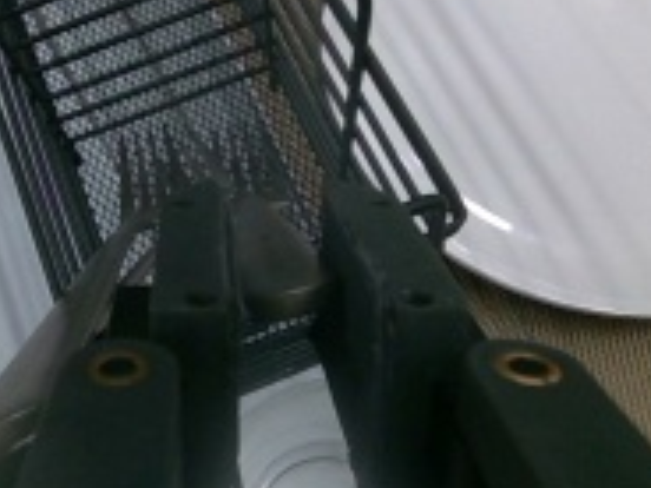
- From the camera, how far is the surface at (490, 263)?
- ~10.5 inches
- distance from camera to the surface at (316, 196)?
- ~11.4 inches
- The surface at (373, 221) is how far from the camera?
- ~3.8 inches
